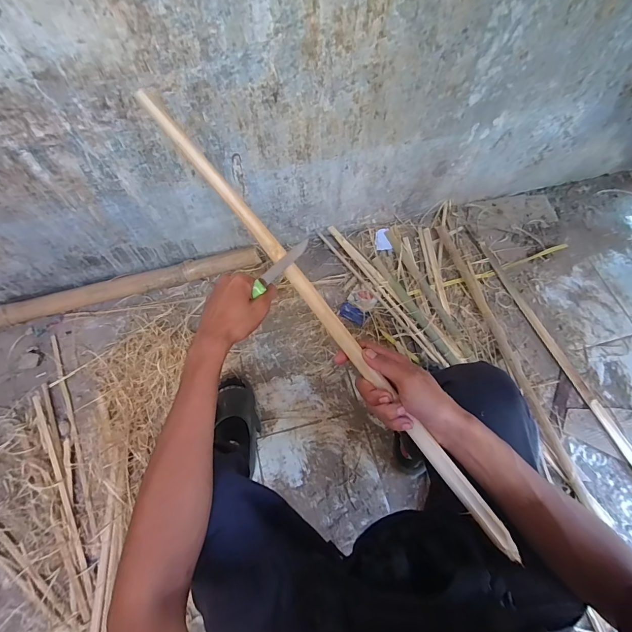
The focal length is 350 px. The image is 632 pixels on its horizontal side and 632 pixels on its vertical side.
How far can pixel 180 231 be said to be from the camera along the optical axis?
1.06 metres

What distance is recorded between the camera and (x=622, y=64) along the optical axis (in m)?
0.94

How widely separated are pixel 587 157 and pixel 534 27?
707 millimetres

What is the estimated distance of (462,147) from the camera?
1047mm

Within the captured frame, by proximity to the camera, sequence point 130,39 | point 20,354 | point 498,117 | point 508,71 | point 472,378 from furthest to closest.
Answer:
point 20,354, point 498,117, point 508,71, point 130,39, point 472,378

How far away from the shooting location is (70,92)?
25.54 inches

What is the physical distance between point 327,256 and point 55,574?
3.723 feet

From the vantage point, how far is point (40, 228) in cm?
91.8

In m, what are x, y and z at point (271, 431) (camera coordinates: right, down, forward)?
(-0.127, 0.327, 0.988)

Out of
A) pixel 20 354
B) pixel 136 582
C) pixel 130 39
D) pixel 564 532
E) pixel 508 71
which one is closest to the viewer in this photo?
pixel 136 582

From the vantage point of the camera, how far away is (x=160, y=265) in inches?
45.87

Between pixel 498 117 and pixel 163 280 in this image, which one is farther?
pixel 163 280

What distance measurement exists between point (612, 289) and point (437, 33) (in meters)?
1.01

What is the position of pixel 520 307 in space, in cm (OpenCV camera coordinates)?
(66.3, -2.8, 113.0)

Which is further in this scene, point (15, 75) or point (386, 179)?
point (386, 179)

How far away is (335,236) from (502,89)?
594mm

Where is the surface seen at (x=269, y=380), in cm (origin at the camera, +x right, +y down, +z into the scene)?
(-14.0, 19.3, 104.6)

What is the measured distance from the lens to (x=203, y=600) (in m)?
0.43

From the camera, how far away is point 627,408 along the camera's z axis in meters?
1.01

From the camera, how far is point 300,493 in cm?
92.2

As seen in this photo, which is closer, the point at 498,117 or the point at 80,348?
the point at 498,117

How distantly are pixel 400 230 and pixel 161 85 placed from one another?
0.85 m

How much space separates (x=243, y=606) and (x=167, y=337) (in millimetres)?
760
